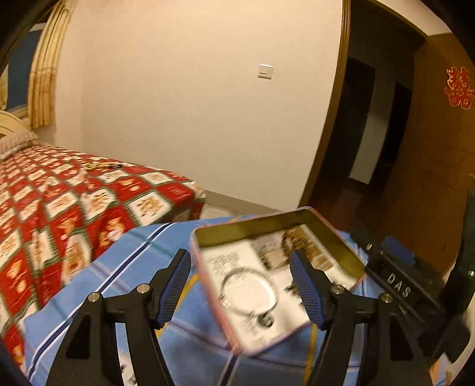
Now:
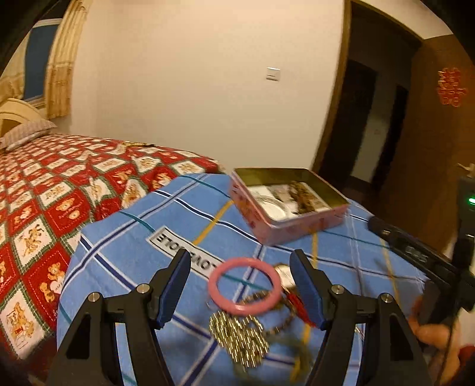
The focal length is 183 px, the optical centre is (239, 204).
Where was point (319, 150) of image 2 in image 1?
[318, 156]
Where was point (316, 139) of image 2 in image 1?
[314, 144]
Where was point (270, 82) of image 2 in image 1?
[262, 81]
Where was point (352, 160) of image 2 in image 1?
[350, 161]
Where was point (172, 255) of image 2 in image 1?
hidden
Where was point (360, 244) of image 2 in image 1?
hidden
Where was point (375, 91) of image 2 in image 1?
[373, 89]
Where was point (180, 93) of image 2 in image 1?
[163, 96]
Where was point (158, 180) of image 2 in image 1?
[107, 232]
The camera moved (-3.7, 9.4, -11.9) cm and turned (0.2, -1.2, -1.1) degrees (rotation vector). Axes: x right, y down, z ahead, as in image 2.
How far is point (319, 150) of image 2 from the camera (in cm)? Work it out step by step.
Match in image 1: (318, 156)
Lens distortion: too large to triangulate
Estimated depth ~ 123.1 cm
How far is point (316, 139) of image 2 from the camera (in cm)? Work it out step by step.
Match in image 1: (314, 144)
Lens distortion: too large to triangulate
Estimated depth ~ 119.8 cm
